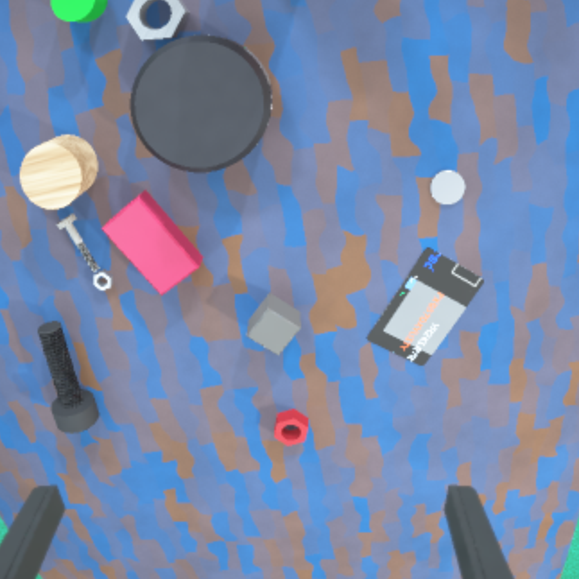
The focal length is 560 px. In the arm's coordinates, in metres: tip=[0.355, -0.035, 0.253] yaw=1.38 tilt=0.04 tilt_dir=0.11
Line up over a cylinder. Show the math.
Cylinder: at (58, 171)
Spot straight below the gripper: (282, 149)
Offset right in the picture ~ -0.141 m
Offset up in the picture ~ 0.004 m
Picture right, in the arm's axes = (cos(yaw), sin(yaw)) = (cos(1.38), sin(1.38)) = (0.190, 0.982)
Picture up, in the arm's axes = (-sin(yaw), cos(yaw)) = (-0.982, 0.190)
Move = offset right * picture right + offset up * picture up = -0.141 * (0.190, 0.982) + 0.004 * (-0.982, 0.190) = (-0.031, -0.138) m
Target = tip + move = (0.355, -0.035) + (-0.031, -0.138) = (0.324, -0.173) m
Length of the move = sqrt((-0.031)**2 + (-0.138)**2) = 0.141 m
Lined up to begin with (within 0.02 m)? 0.141 >= 0.02, so no
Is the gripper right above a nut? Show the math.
Nut: at (144, 6)
Spot straight below the gripper: (282, 149)
Offset right in the picture ~ -0.081 m
Offset up in the picture ~ 0.102 m
Picture right, in the arm's axes = (cos(yaw), sin(yaw)) = (cos(1.38), sin(1.38)) = (0.190, 0.982)
Picture up, in the arm's axes = (-sin(yaw), cos(yaw)) = (-0.982, 0.190)
Move = offset right * picture right + offset up * picture up = -0.081 * (0.190, 0.982) + 0.102 * (-0.982, 0.190) = (-0.116, -0.060) m
Target = tip + move = (0.355, -0.035) + (-0.116, -0.060) = (0.239, -0.095) m
Length of the move = sqrt((-0.116)**2 + (-0.060)**2) = 0.131 m
Lined up (within 0.02 m)? 0.131 >= 0.02, so no
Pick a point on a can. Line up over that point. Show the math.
Can: at (201, 103)
Spot straight below the gripper: (282, 149)
Offset right in the picture ~ -0.045 m
Offset up in the picture ~ 0.037 m
Picture right, in the arm's axes = (cos(yaw), sin(yaw)) = (cos(1.38), sin(1.38)) = (0.190, 0.982)
Picture up, in the arm's axes = (-sin(yaw), cos(yaw)) = (-0.982, 0.190)
Move = offset right * picture right + offset up * picture up = -0.045 * (0.190, 0.982) + 0.037 * (-0.982, 0.190) = (-0.045, -0.037) m
Target = tip + move = (0.355, -0.035) + (-0.045, -0.037) = (0.310, -0.072) m
Length of the move = sqrt((-0.045)**2 + (-0.037)**2) = 0.058 m
Lined up to begin with (within 0.02 m)? 0.058 >= 0.02, so no
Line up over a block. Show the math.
Block: at (153, 242)
Spot straight below the gripper: (282, 149)
Offset right in the picture ~ -0.087 m
Offset up in the picture ~ -0.054 m
Picture right, in the arm's axes = (cos(yaw), sin(yaw)) = (cos(1.38), sin(1.38)) = (0.190, 0.982)
Picture up, in the arm's axes = (-sin(yaw), cos(yaw)) = (-0.982, 0.190)
Move = offset right * picture right + offset up * picture up = -0.087 * (0.190, 0.982) + (-0.054) * (-0.982, 0.190) = (0.036, -0.096) m
Target = tip + move = (0.355, -0.035) + (0.036, -0.096) = (0.391, -0.131) m
Length of the move = sqrt(0.036**2 + (-0.096)**2) = 0.103 m
Lined up to begin with (within 0.02 m)? 0.103 >= 0.02, so no
